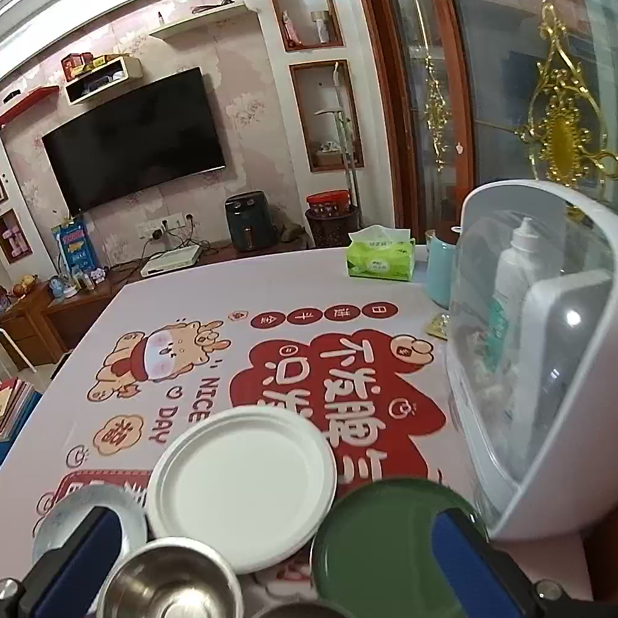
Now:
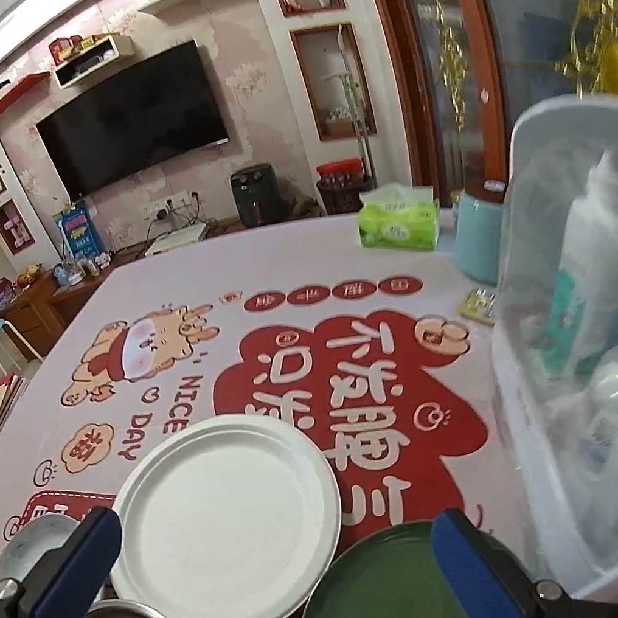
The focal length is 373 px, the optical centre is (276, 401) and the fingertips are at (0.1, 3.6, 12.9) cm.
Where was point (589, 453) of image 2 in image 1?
[507, 416]
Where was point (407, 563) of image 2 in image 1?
[387, 508]
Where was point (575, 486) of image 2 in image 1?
[500, 443]
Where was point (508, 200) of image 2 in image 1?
[457, 250]
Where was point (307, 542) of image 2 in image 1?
[311, 498]
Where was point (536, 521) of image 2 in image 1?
[480, 477]
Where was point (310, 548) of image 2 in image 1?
[314, 500]
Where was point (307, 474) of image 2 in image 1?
[311, 449]
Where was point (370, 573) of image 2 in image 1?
[359, 516]
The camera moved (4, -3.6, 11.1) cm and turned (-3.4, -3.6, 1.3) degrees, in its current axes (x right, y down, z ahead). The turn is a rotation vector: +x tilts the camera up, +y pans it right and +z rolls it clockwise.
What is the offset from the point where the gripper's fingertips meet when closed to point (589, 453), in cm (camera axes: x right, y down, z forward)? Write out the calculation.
Match in image 1: (507, 416)
Lens distortion: too large to triangulate
Estimated depth: about 15.2 cm
Right of the camera: about 17.5 cm
Down from the camera: about 2.9 cm
From the fingertips = (right, down, depth) - fingertips = (17.5, 2.9, 15.2) - (0.1, 3.6, 12.9) = (17.4, -0.7, 2.3) cm
If I closed now, would that point be between the fingertips? no
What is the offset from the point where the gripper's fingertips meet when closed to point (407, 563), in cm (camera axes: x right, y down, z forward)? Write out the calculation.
Match in image 1: (387, 508)
Lens distortion: too large to triangulate
Estimated depth: about 24.7 cm
Right of the camera: about 9.8 cm
Down from the camera: about 12.1 cm
From the fingertips = (right, down, depth) - fingertips = (9.8, 12.1, 24.7) - (0.1, 3.6, 12.9) = (9.7, 8.5, 11.8) cm
If I closed now, would that point be between the fingertips? no
